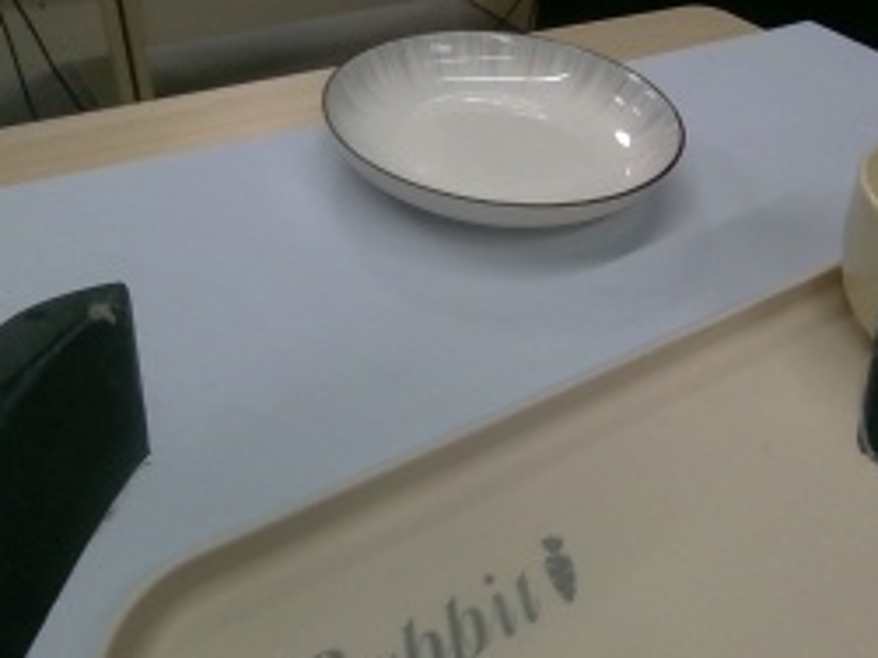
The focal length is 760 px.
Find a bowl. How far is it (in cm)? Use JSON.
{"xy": [505, 127], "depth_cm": 41.9}
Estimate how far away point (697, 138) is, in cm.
43.4
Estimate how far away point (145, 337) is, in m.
0.29
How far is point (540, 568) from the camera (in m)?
0.22
